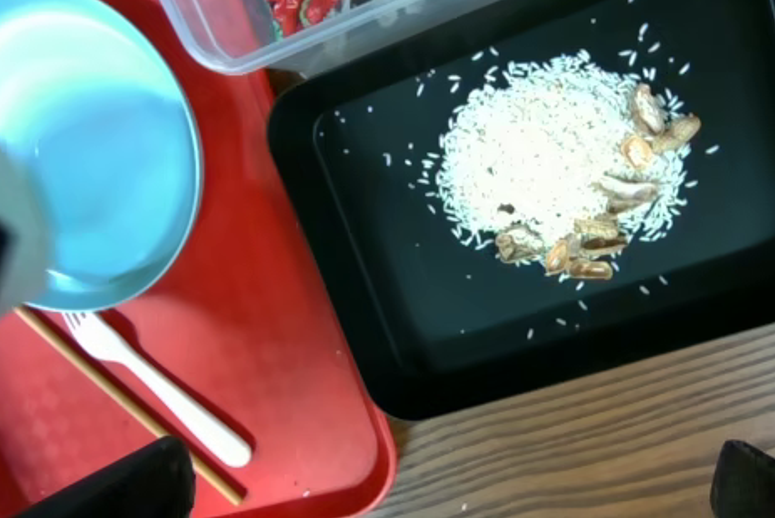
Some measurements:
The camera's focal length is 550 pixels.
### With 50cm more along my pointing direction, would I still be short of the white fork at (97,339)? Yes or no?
No.

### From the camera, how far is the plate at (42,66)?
Approximately 31.3cm.

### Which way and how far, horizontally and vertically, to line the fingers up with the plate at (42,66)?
Left by 24.0cm; up by 4.7cm.

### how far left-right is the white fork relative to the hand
Left by 22.6cm.

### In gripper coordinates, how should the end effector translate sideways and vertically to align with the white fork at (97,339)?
Left by 22.6cm; down by 11.4cm.

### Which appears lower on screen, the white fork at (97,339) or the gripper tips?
The gripper tips.

